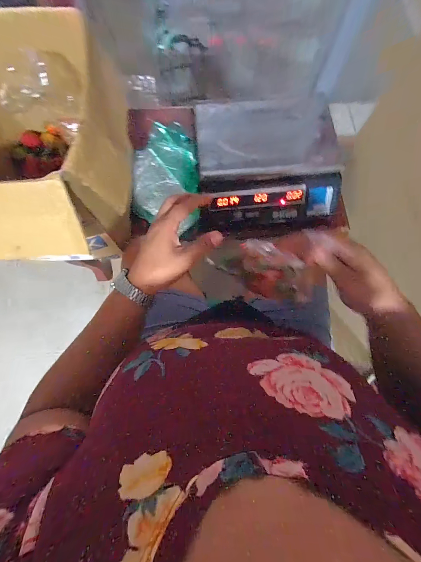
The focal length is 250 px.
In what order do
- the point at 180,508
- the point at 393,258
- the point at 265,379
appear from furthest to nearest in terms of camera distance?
the point at 393,258 > the point at 265,379 > the point at 180,508

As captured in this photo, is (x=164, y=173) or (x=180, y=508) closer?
(x=180, y=508)

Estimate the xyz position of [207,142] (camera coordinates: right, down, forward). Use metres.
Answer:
(-0.007, -0.337, 0.605)

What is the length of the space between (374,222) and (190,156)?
0.463 meters

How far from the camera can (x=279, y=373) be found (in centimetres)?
22.6

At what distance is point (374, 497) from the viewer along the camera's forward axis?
14.6 cm

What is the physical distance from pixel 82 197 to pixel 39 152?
0.399 meters

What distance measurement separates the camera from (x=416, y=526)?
0.439 feet

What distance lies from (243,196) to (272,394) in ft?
1.621

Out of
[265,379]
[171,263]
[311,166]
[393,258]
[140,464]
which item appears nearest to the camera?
[140,464]

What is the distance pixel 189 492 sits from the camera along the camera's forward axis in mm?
143

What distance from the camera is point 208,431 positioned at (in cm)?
17.6

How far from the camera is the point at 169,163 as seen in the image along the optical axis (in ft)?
2.115

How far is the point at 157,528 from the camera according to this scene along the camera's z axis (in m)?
0.129

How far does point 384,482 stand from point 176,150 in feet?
2.318

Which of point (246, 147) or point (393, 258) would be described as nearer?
point (393, 258)

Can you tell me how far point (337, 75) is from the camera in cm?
66.6

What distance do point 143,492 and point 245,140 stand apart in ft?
2.237

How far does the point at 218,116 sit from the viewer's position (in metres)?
0.621

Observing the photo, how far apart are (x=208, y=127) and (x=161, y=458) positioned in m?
0.665

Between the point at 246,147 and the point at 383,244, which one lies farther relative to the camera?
the point at 246,147

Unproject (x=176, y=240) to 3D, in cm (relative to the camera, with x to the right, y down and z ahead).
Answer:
(-4.2, -5.0, 30.4)

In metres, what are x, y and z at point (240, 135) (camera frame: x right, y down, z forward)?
(0.074, -0.361, 0.619)
